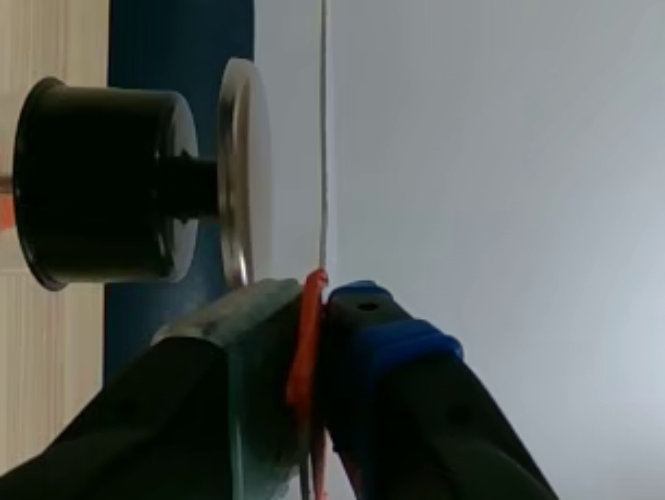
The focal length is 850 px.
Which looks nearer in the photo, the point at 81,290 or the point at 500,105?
the point at 81,290

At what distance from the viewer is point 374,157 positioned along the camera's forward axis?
126.6cm

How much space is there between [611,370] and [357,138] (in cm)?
83.4

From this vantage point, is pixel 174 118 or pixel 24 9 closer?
pixel 174 118

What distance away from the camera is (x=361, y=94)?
3.830 feet

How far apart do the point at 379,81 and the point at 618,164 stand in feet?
1.26

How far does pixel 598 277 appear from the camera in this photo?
1462mm

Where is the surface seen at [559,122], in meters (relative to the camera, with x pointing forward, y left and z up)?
(1.184, -0.320, 0.179)

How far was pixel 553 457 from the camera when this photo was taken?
208.1 centimetres

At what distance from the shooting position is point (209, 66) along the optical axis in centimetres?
65.2

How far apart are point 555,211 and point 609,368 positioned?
529 millimetres

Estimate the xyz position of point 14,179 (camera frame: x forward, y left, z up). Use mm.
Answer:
(145, 52, 12)

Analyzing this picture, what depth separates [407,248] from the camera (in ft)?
4.71

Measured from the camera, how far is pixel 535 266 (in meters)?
1.45

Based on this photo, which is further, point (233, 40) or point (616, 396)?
point (616, 396)

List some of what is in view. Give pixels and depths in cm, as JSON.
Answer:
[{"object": "black stopper", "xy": [92, 185], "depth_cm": 14.5}, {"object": "metal cap", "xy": [235, 172], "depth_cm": 13.8}]

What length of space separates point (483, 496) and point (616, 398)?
6.122 feet

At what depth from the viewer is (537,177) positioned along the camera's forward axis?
1273 millimetres
